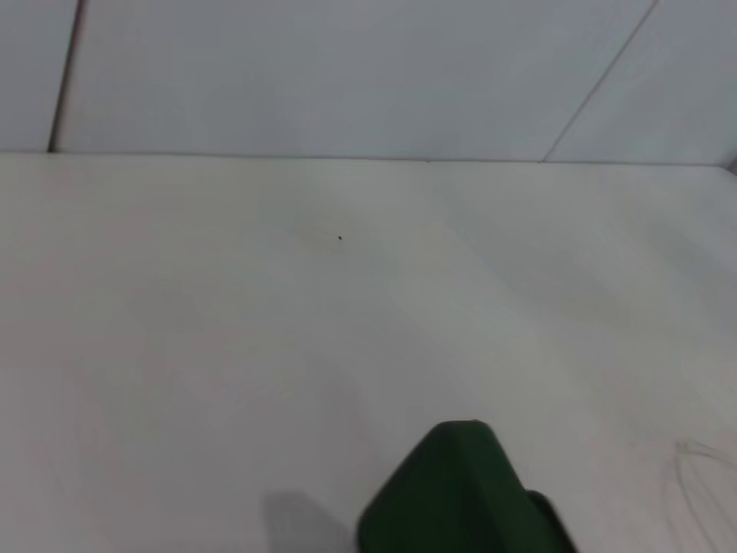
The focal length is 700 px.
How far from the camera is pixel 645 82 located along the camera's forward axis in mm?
624

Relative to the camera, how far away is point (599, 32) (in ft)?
1.735

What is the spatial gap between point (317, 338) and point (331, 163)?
7.14 inches

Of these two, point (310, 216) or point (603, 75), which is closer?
point (310, 216)

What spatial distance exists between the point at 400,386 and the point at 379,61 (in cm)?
21.6

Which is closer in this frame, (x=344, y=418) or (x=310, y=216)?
(x=344, y=418)

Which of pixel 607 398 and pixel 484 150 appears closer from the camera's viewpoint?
pixel 607 398

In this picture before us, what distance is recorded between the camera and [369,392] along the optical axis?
376mm

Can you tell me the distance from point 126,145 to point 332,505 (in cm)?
25.7

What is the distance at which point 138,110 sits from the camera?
0.423 metres

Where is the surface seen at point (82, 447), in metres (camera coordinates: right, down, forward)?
(-0.118, 0.071, 0.300)

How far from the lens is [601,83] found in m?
0.584

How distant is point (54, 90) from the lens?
15.35 inches

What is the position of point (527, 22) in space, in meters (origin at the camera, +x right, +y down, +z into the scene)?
(0.115, -0.178, 0.488)

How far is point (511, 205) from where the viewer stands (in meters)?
0.570

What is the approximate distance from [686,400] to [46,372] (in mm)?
394

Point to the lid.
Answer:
(461, 494)

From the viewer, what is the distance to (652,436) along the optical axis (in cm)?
43.4
